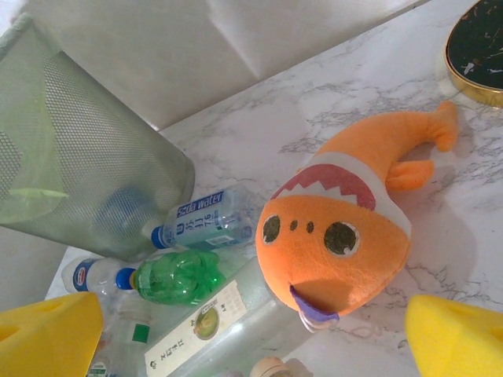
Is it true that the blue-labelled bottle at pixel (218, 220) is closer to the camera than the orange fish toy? no
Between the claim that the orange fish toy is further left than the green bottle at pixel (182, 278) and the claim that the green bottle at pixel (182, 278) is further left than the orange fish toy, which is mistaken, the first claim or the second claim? the first claim
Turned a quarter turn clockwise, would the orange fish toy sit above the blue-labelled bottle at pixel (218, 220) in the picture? no
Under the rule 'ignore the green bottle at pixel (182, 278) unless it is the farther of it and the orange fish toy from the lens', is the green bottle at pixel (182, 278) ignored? no
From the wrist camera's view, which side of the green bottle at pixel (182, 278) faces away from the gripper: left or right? left
